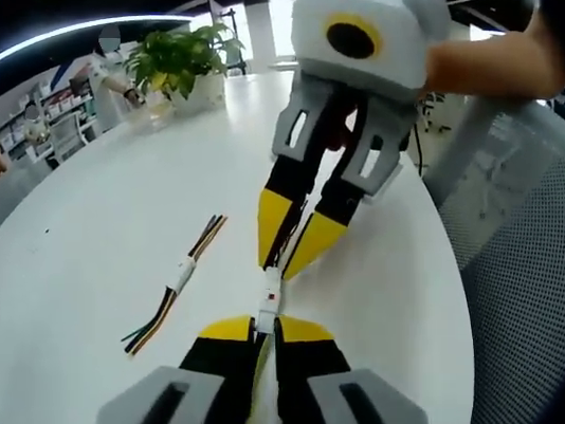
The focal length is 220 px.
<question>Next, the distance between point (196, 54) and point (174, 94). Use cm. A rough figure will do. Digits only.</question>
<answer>14</answer>
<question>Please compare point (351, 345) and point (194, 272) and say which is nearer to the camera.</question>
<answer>point (351, 345)</answer>
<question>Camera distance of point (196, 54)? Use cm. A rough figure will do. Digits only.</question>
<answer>49</answer>
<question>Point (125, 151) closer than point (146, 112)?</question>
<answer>yes</answer>
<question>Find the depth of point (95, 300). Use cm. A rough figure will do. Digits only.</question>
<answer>15</answer>
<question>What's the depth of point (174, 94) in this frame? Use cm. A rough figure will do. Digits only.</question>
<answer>55</answer>
